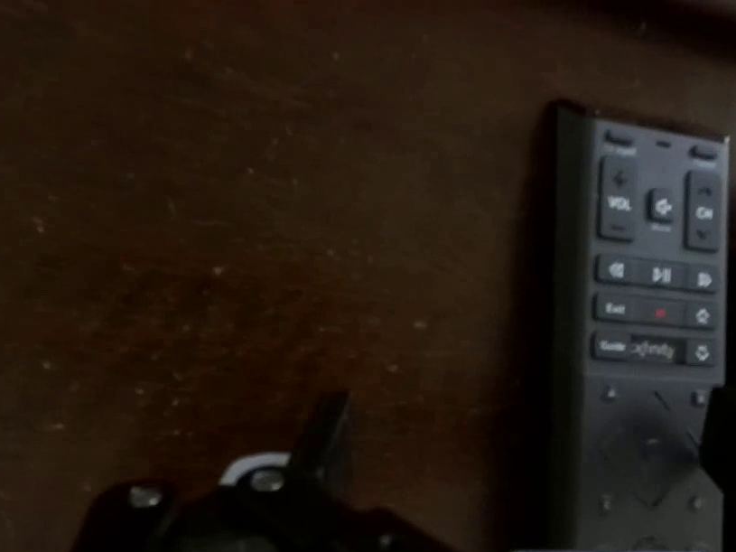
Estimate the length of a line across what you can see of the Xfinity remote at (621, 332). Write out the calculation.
True span ≈ 4.3 cm
Edges: (554, 331), (723, 334)
Span in pixels = √((723 − 554)² + (334 − 331)²) = 169 px
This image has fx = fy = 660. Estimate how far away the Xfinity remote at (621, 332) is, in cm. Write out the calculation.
Distance from the camera = focal length × true span ÷ span in pixels = 660 × 4.3 ÷ 169 = 16.8 cm
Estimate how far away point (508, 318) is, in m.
0.17
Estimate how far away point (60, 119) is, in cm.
14.0
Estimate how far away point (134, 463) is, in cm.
14.6
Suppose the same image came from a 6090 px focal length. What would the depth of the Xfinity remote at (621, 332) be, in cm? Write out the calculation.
Distance from the camera = focal length × true span ÷ span in pixels = 6090 × 4.3 ÷ 169 = 155.0 cm
